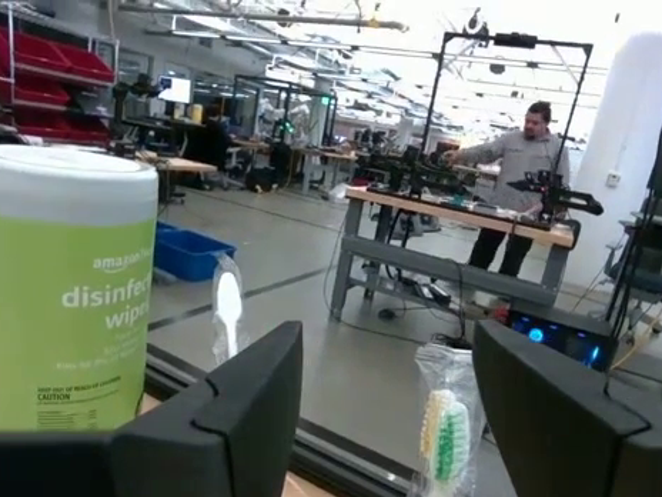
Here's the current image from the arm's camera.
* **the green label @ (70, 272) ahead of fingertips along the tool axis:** 14.6 centimeters.
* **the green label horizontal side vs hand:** Left.
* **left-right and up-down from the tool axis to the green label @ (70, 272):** Left 16.7 centimeters / down 4.3 centimeters.
